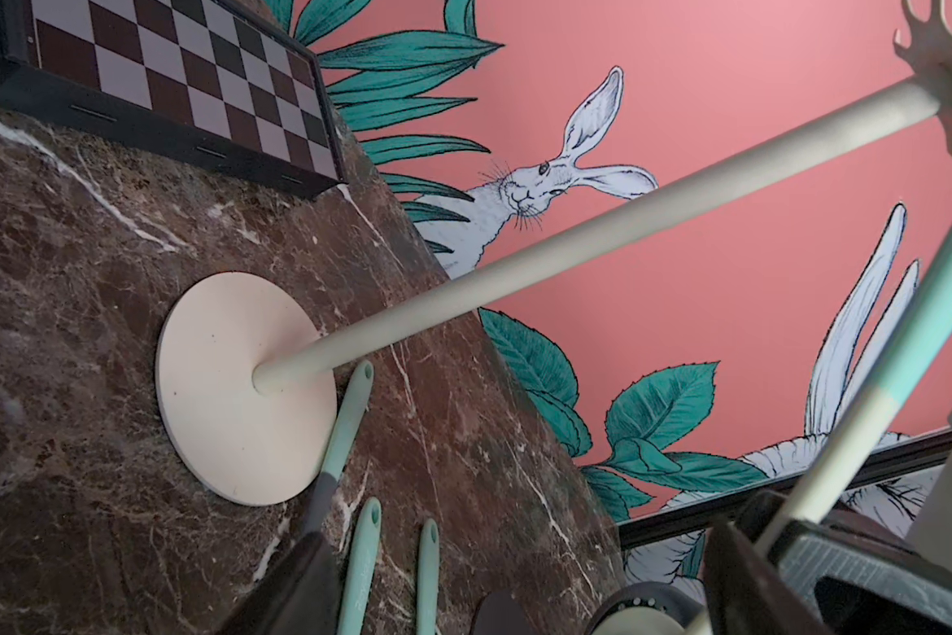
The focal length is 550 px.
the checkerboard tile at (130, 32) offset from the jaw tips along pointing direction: 26.9 cm.
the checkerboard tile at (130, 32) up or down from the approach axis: Up.
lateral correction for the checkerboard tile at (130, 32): 22.0 cm to the left.
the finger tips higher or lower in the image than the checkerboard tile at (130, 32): Lower.
